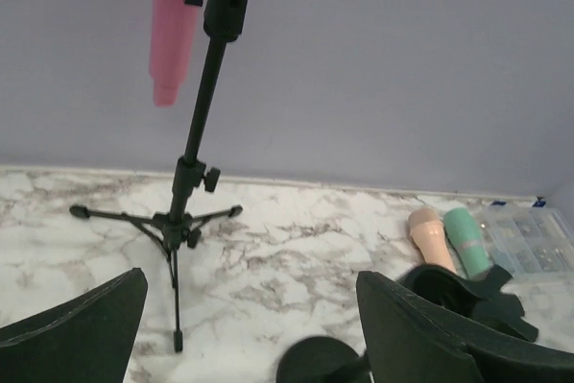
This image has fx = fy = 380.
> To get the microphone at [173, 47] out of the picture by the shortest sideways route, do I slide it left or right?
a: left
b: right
a
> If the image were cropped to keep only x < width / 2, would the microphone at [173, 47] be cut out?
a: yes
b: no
b
